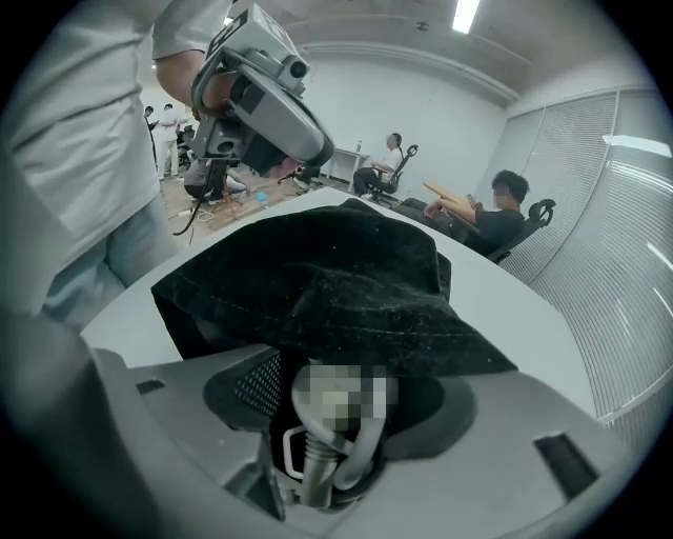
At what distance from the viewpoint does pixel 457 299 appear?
0.205m

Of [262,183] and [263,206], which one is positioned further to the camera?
[262,183]

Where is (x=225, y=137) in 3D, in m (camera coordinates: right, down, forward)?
(-0.107, -0.125, 0.111)

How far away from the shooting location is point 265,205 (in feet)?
5.978

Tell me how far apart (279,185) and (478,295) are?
284.5 cm

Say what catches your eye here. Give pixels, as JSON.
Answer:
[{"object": "hair dryer", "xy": [315, 455]}]

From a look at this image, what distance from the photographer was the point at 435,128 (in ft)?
6.604

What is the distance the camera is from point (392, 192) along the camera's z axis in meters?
2.397

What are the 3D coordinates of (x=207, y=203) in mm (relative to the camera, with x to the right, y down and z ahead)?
(-1713, -833, 1723)

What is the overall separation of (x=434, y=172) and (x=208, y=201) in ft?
12.014

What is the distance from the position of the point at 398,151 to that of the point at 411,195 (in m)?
0.961

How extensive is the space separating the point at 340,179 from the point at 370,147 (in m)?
0.872

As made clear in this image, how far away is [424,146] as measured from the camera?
2.272 metres

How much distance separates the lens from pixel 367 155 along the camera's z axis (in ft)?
8.771

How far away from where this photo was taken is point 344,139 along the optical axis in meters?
2.765

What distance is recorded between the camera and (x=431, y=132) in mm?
2075

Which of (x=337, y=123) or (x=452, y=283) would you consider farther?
(x=337, y=123)

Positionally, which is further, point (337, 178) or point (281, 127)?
point (337, 178)
